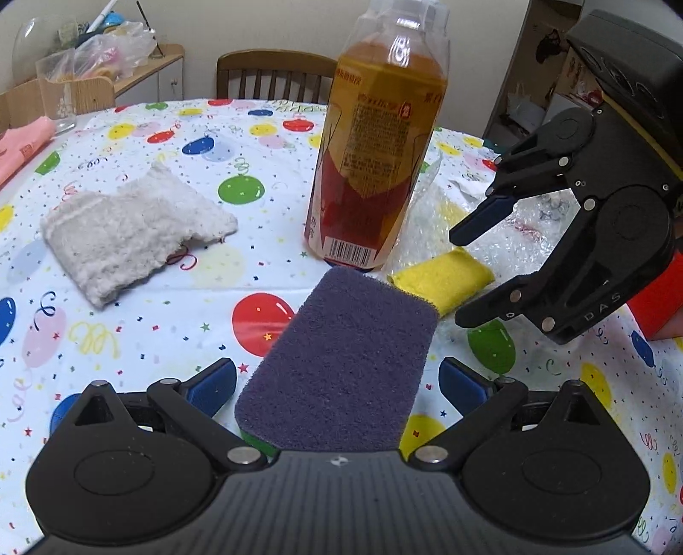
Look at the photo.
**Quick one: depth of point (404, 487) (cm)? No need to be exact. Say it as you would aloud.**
Five centimetres.

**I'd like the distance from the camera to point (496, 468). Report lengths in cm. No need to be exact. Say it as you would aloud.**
Five centimetres.

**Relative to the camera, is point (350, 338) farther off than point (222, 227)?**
No.

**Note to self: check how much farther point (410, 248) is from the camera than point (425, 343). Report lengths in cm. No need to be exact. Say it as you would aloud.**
Ten centimetres.

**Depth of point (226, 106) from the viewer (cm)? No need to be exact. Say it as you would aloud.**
Forty-two centimetres.

